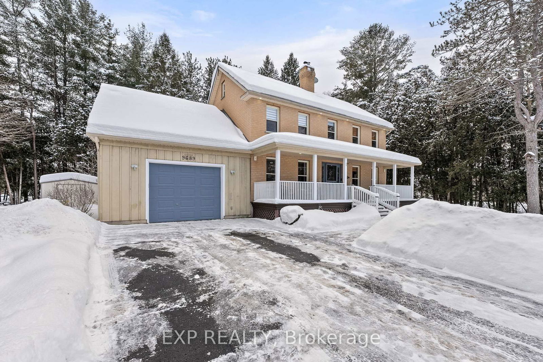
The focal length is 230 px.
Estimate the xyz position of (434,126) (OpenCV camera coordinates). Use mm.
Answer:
(11445, -3831, 15906)

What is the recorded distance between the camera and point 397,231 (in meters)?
4.93

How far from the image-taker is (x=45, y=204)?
4.79 metres

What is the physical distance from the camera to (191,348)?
1769mm

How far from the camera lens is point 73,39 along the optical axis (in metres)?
18.1

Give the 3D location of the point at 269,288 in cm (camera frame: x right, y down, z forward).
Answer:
(-2, 135, 285)

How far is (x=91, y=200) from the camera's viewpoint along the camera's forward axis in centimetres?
867

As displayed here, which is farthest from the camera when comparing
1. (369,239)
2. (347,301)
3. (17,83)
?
(17,83)

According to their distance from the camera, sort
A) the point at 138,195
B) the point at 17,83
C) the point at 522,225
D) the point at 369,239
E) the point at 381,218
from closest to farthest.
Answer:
the point at 522,225 < the point at 369,239 < the point at 138,195 < the point at 381,218 < the point at 17,83

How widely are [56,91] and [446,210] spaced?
24.9m

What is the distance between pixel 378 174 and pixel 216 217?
10712 mm

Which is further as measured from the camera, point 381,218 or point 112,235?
point 381,218

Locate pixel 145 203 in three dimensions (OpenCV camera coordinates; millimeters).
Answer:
(-4367, 791, 7812)

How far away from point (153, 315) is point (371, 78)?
1058 inches

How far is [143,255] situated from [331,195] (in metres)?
7.58

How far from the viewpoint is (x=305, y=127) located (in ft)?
40.1

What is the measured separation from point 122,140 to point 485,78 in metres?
12.6

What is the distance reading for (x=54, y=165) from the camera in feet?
56.3

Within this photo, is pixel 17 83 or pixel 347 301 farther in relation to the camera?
pixel 17 83

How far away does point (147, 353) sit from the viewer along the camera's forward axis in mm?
1710

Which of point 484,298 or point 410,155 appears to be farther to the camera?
point 410,155

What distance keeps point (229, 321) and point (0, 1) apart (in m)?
25.1

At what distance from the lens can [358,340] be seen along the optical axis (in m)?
1.92
